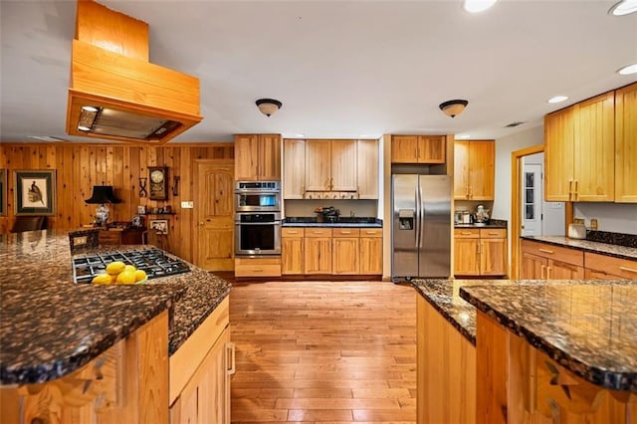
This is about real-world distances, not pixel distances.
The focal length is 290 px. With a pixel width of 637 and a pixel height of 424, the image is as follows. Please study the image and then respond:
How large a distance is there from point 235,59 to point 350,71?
0.89 m

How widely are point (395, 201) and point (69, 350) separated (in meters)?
4.24

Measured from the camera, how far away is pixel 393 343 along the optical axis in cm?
258

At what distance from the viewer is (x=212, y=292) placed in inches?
52.5

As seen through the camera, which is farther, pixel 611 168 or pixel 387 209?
pixel 387 209

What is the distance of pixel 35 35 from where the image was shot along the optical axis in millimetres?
1837

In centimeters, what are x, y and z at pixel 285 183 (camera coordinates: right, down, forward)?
(-56, -47, 488)

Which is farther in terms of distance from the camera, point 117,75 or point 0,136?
point 0,136

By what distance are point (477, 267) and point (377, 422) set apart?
3668 mm

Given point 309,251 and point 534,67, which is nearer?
point 534,67

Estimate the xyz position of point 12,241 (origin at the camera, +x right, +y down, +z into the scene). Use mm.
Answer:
(-2022, 194, 1931)

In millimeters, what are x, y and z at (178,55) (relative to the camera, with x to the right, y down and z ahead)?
(-974, -1091, 2035)

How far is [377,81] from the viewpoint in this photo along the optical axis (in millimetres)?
2527

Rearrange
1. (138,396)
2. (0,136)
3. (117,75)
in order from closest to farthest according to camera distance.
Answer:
(138,396) < (117,75) < (0,136)

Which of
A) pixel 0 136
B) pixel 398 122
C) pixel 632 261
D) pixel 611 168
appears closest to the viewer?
pixel 632 261

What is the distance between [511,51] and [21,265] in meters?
2.99

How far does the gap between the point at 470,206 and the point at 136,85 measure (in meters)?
5.11

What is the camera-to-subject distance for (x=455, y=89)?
268cm

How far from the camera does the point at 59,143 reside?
5109mm

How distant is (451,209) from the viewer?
443cm

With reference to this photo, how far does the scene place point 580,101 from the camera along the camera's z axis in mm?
2930

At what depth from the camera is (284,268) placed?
181 inches

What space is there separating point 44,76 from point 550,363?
3.62m
